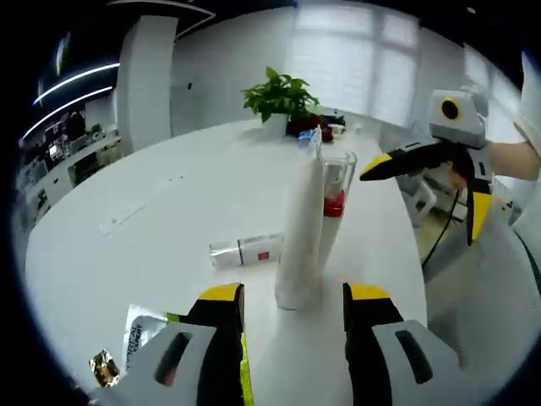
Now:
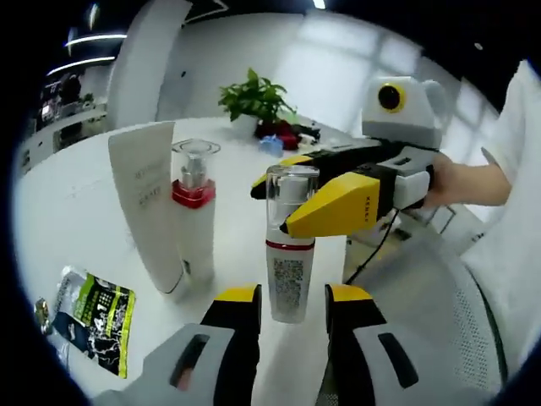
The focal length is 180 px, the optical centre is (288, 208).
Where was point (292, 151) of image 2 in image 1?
[328, 143]
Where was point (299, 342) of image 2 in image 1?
[406, 318]
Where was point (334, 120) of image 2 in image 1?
[353, 105]
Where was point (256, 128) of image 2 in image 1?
[286, 125]
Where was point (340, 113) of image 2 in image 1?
[356, 97]
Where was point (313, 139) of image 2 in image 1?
[342, 128]
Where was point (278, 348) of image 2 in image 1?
hidden
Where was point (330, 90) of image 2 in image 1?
[341, 76]
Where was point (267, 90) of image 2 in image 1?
[291, 85]
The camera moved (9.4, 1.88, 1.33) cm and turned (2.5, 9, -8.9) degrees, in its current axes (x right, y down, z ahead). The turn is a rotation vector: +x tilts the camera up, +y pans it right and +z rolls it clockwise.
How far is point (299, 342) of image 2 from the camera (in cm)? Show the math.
Match in image 1: (406, 318)
Lens distortion: too large to triangulate
Depth by eye ~ 16.9 cm
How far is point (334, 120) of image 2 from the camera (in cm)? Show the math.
Match in image 1: (353, 105)
Lens distortion: too large to triangulate
Depth by eye ~ 196.2 cm
